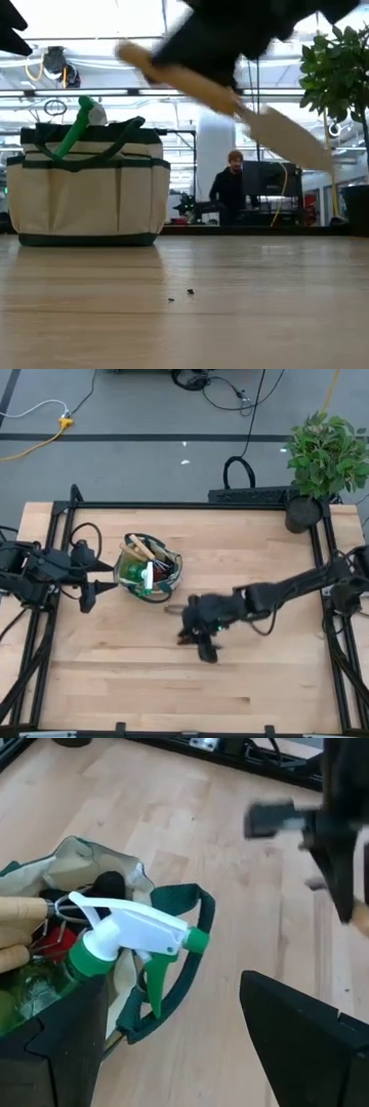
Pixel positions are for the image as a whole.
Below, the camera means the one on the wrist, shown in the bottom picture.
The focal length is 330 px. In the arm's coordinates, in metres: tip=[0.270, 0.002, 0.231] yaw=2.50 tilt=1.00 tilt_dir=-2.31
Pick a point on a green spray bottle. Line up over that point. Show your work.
Green spray bottle: at (108, 938)
Spot straight below the gripper: (113, 1103)
Gap right in the image ~ -0.020 m
Gap up in the image ~ 0.071 m
Image right, in the arm's axes = (cos(yaw), sin(yaw)) = (cos(2.50), sin(2.50)) = (-0.801, 0.598)
Image up, in the arm's axes = (-sin(yaw), cos(yaw)) = (-0.598, -0.801)
Move = gap right * image right + gap up * image up = -0.020 * (-0.801, 0.598) + 0.071 * (-0.598, -0.801) = (-0.026, -0.069) m
New position = tip + move = (0.270, 0.002) + (-0.026, -0.069) = (0.244, -0.067) m
Length of the move = sqrt((-0.026)**2 + (-0.069)**2) = 0.074 m
Lined up already (within 0.02 m)? 0.074 >= 0.02, so no
